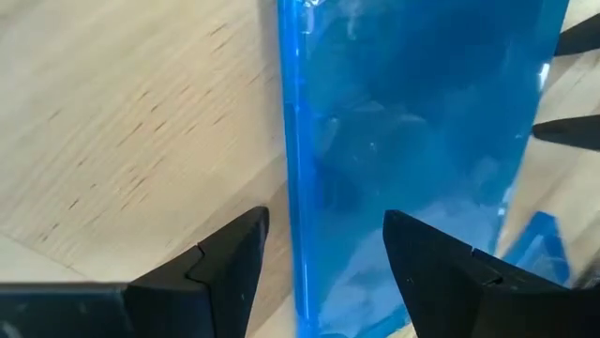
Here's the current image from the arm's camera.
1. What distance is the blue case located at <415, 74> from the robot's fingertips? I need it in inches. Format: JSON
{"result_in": 2.8}
